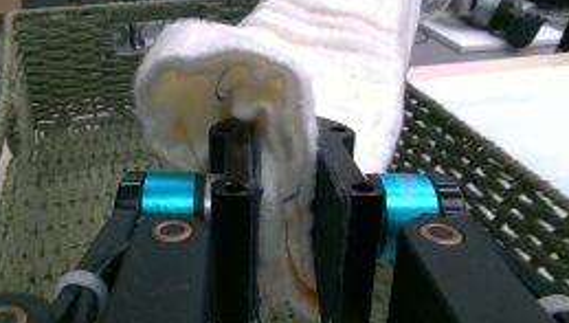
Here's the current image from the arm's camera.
Input: I need the actual distance from the point at (x=130, y=269) to the point at (x=280, y=115), not the on-screen one.
Output: The distance is about 4.9 centimeters.
Input: Not the pixel distance, the real one: how far is the point at (x=519, y=84) from the point at (x=519, y=192)?
Output: 43.0 centimeters or so.
Input: how far is the point at (x=359, y=240) from the point at (x=42, y=104) in real life
Output: About 42.0 centimeters.
Input: depth of the point at (x=280, y=115)
Output: Approximately 9.9 centimeters.
Input: What depth would a depth sensor at the camera report for the point at (x=359, y=240)?
Output: Approximately 8.1 centimeters.
Input: distance camera the point at (x=519, y=84)
Output: I'd estimate 62.2 centimeters.
Input: Can you tell if the point at (x=519, y=192) is closer to the camera than the point at (x=42, y=104)? Reply YES or NO.
Output: YES.
Input: What distance is the point at (x=84, y=137) from the camera at?
Output: Estimated at 42.6 centimeters.
